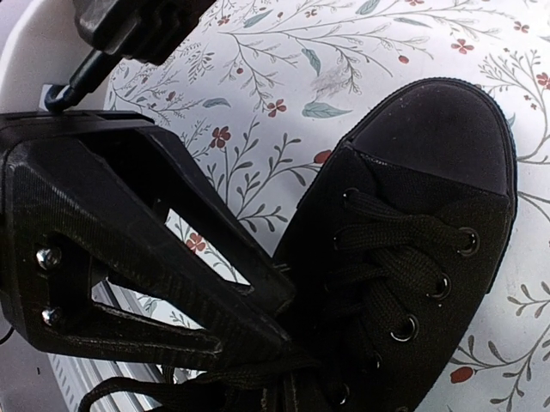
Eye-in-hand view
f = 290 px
less depth (the point at column 442, row 388 vs the point at column 311, row 132):
the point at column 442, row 388
the point at column 382, row 199 camera range:
99 mm
measured distance the point at column 442, row 388 to the point at column 382, row 199:
90 mm
proximity winner the point at column 361, row 58 vs the point at column 459, row 161:
the point at column 459, row 161
camera depth of the point at column 139, row 74:
317 mm
sensor-to-point at column 292, row 226 distance:
127 mm
